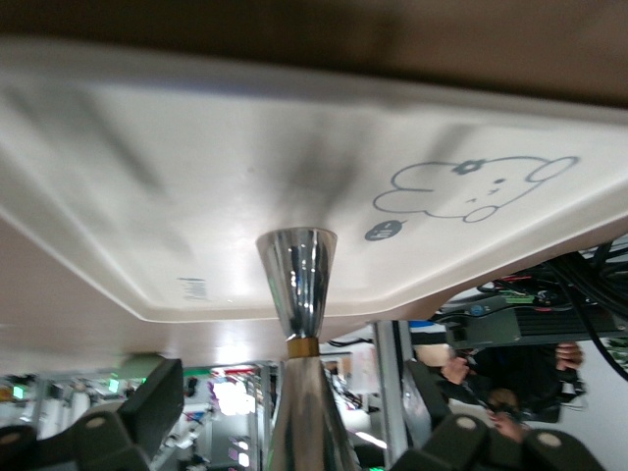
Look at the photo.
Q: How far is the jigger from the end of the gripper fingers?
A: 2.5 centimeters.
